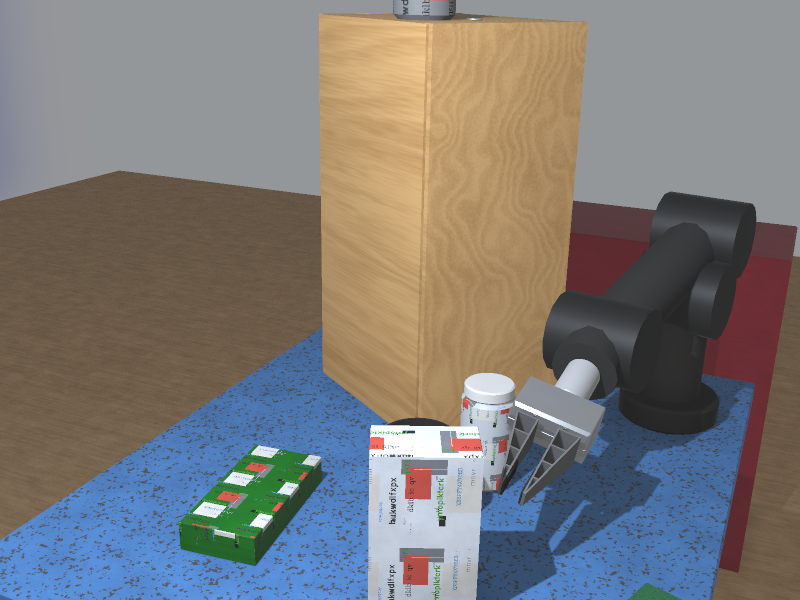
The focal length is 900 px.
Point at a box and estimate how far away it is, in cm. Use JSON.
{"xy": [424, 512], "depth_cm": 81.6}
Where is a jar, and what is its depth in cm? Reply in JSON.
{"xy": [490, 417], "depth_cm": 102.8}
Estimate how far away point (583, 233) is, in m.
2.192
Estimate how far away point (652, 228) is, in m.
1.221
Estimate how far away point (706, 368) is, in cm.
215.7
